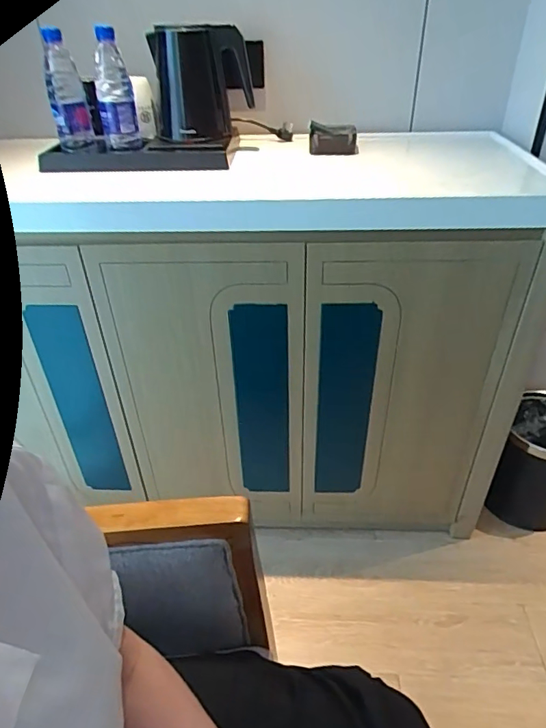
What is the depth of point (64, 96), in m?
0.820
